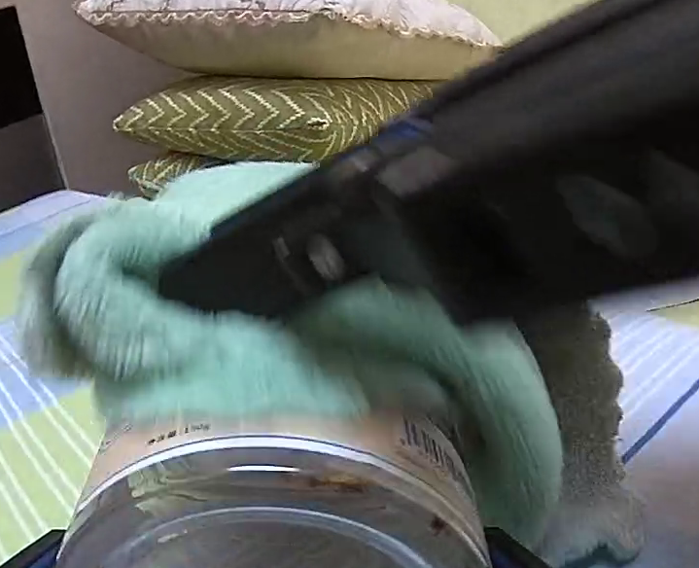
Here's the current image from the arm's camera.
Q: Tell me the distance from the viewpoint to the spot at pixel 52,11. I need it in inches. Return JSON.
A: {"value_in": 84.1}
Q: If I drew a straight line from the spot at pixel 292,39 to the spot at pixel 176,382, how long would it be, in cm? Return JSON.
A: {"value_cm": 70.6}
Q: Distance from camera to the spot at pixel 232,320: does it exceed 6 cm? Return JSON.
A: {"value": true}
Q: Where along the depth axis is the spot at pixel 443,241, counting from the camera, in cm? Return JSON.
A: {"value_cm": 7.1}
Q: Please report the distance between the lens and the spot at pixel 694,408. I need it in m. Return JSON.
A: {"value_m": 0.241}
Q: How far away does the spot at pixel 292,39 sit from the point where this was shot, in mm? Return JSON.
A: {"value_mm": 768}
